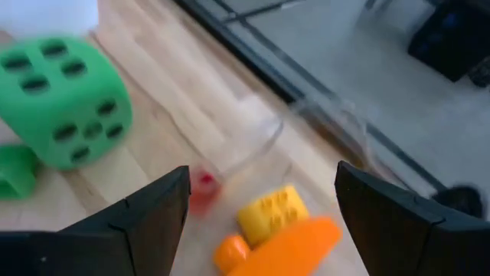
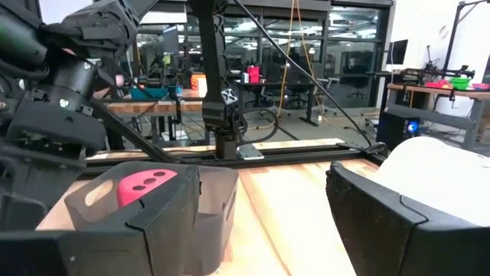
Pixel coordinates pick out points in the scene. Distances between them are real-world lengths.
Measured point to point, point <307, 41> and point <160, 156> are 4523 mm apart.
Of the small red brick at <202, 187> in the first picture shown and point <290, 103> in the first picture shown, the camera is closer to the small red brick at <202, 187> in the first picture shown.
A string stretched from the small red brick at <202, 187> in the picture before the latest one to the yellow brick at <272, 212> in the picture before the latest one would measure 67 mm.
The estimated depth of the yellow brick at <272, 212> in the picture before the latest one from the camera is 209 mm.
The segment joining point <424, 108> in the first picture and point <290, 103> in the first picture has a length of 1915 mm.
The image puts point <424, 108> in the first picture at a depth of 1761 mm.
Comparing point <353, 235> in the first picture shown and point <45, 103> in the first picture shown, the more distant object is point <45, 103> in the first picture shown.
